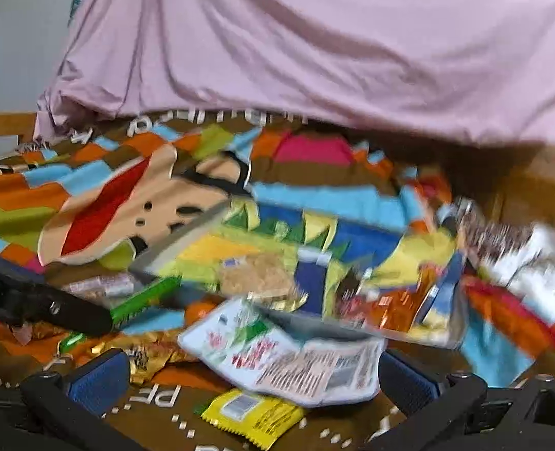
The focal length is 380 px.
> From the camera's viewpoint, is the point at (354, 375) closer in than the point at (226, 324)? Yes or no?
yes
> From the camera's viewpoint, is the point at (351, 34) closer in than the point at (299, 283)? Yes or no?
no
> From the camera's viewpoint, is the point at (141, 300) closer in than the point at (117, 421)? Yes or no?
no
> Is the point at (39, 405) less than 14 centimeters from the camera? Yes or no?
yes
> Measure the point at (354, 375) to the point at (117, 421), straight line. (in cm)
16.3
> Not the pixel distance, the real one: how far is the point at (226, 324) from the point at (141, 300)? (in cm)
9.3
